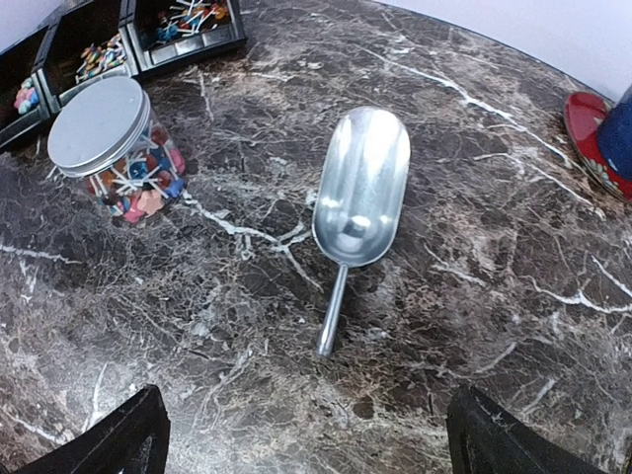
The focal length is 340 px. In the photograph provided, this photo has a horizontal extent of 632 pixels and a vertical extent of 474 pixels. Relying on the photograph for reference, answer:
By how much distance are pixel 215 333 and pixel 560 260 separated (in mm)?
302

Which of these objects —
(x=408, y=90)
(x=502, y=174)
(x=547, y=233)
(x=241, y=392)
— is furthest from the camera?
(x=408, y=90)

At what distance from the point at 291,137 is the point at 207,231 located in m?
0.11

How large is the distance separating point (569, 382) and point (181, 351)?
32.1 cm

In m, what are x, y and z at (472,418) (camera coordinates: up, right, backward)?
(-0.051, 0.047, -0.079)

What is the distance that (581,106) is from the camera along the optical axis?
0.30 metres

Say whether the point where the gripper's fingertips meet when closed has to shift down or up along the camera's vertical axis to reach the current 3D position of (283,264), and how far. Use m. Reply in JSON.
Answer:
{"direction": "up", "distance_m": 0.032}

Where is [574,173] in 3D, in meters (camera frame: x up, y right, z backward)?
(0.068, 0.285, -0.279)

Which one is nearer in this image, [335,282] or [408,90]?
[335,282]

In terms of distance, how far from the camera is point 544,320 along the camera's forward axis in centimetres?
22.9

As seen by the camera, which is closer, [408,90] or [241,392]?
[241,392]

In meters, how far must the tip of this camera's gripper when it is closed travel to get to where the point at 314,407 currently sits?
0.14

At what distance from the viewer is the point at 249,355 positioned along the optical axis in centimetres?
23.4

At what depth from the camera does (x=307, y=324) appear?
0.24 m

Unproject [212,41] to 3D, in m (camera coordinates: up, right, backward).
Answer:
(0.209, -0.101, -0.312)

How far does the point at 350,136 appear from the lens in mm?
227

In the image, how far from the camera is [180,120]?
317mm

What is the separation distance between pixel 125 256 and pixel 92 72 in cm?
27.0

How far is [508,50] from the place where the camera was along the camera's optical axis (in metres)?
0.35

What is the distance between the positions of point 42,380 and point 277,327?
0.756 ft

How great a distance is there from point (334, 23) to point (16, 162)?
1.471 ft

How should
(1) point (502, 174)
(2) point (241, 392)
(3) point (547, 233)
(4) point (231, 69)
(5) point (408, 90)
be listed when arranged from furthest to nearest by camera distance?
(4) point (231, 69) > (5) point (408, 90) > (1) point (502, 174) > (3) point (547, 233) > (2) point (241, 392)

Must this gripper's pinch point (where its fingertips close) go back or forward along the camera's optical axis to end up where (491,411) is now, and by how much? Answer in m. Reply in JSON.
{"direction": "back", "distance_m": 0.021}

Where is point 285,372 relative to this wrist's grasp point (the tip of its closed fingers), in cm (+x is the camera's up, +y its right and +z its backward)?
(-4.5, -1.5, -13.5)

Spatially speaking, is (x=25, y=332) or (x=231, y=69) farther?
(x=231, y=69)

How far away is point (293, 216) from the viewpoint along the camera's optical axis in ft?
0.89

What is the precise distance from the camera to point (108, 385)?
226mm
